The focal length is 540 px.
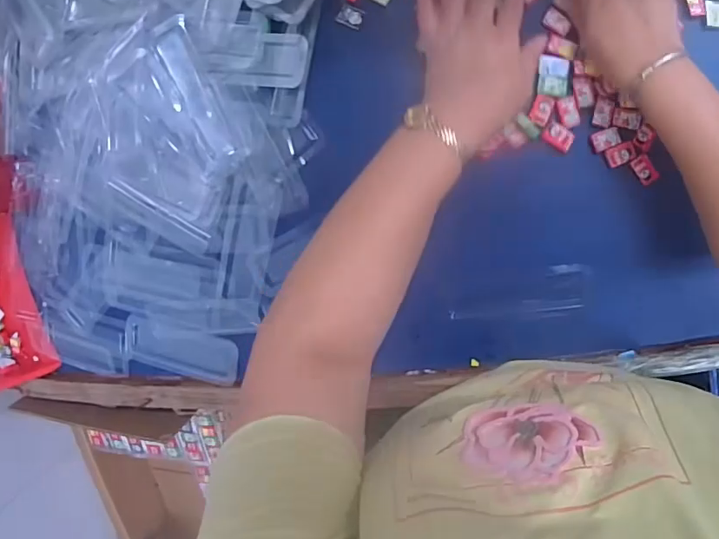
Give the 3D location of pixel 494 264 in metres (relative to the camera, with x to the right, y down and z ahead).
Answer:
(0.119, -0.004, 0.467)

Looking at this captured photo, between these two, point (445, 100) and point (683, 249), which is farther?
point (683, 249)

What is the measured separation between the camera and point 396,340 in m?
0.508

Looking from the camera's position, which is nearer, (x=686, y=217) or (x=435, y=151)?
(x=435, y=151)

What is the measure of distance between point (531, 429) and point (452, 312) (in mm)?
216

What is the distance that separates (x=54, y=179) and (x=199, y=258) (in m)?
0.202

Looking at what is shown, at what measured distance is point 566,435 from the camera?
26.2 centimetres

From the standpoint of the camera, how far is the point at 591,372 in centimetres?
35.7

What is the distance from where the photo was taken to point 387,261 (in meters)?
0.370

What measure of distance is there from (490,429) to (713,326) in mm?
303

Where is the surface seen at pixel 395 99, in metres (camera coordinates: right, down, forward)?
(0.031, -0.162, 0.496)

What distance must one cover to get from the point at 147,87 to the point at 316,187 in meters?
0.185

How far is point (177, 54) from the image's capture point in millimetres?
426

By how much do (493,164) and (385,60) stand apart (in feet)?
0.472

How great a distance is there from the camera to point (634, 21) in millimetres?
336

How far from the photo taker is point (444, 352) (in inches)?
19.61

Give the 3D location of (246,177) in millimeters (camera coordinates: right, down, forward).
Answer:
(-103, -81, 472)

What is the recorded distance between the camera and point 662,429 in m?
0.246

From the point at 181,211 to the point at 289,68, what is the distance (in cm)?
16.7

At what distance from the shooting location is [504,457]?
26.6cm
